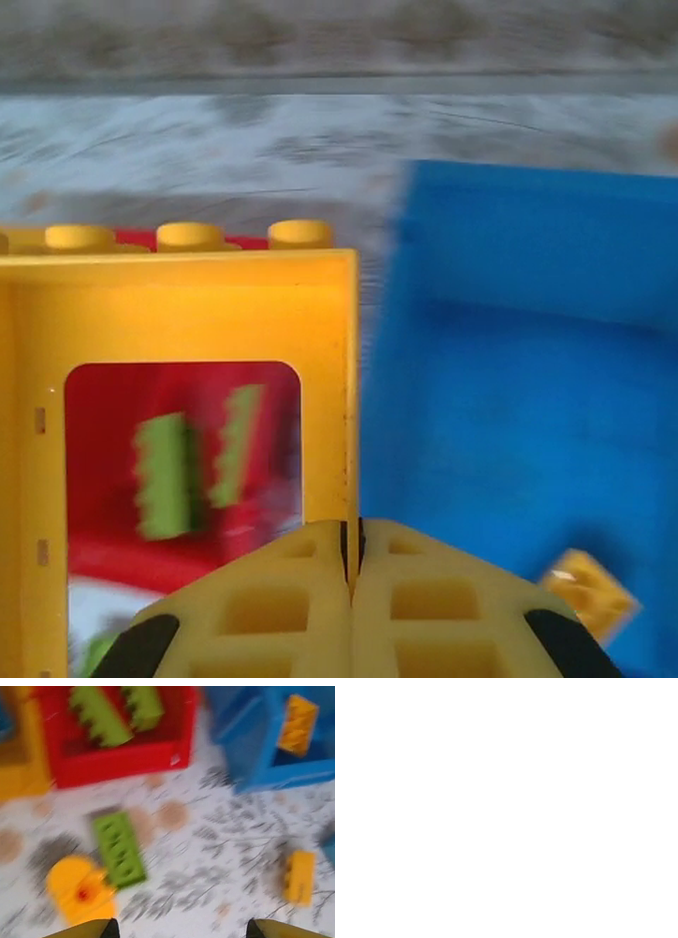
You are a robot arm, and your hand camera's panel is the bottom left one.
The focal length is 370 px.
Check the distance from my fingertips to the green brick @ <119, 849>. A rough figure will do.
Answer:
Around 0.22 meters
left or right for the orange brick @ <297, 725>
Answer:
Right
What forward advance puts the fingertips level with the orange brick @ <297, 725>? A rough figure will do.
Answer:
Around 0.31 meters
